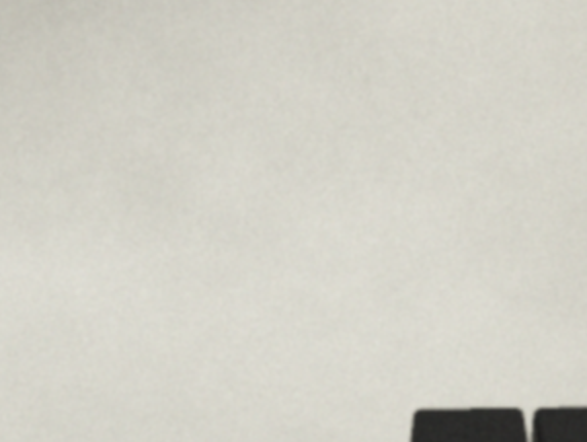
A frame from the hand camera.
Query: How far is the surface at column 536, row 399 from me, looking through this camera? Use cm. No need to be exact.
Result: 24 cm
Query: How far is the surface at column 460, row 31 from me, looking through this camera? Use cm. No need to be exact.
Result: 19 cm
Query: How far is the surface at column 103, row 208 from me, looking through this camera? Use cm. No need to be exact.
Result: 22 cm
Query: How far is the surface at column 140, row 109 from me, looking through this camera? Use cm. No need to be exact.
Result: 21 cm
Query: How far is the surface at column 341, row 327 from me, looking through this camera? Use cm. No need to be exact.
Result: 23 cm
